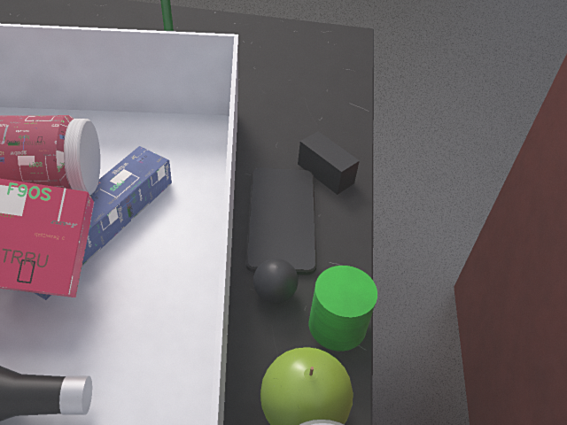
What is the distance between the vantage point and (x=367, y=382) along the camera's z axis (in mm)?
517

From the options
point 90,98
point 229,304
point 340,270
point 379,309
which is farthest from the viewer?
point 379,309

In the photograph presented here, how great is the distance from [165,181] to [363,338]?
28.4 centimetres

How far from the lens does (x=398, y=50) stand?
2.201 meters

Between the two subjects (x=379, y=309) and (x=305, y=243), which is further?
(x=379, y=309)

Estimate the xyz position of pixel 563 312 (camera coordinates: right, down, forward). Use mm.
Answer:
(418, 150, 854)

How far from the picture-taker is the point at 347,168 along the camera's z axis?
2.157 feet

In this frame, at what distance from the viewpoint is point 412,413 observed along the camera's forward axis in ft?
3.975

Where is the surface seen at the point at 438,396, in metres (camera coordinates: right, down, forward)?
(0.335, 0.399, 1.241)

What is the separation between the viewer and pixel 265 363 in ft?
1.718

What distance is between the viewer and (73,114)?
2.437 feet

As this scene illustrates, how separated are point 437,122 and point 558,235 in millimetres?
1058

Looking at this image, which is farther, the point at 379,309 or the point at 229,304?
the point at 379,309

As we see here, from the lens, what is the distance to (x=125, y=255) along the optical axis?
593mm

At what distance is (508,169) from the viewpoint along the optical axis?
69.54 inches

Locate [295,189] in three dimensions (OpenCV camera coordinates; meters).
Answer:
(0.014, -0.026, 0.668)

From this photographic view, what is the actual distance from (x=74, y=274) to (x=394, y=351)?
37.60 inches

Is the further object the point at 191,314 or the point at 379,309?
the point at 379,309

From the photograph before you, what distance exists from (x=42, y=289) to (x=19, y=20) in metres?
0.588

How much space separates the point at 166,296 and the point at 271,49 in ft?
1.562

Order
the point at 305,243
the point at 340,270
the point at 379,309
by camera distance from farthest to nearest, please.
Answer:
the point at 379,309 → the point at 305,243 → the point at 340,270

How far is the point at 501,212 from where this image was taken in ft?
3.836

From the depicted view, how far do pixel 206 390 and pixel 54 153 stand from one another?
261 millimetres
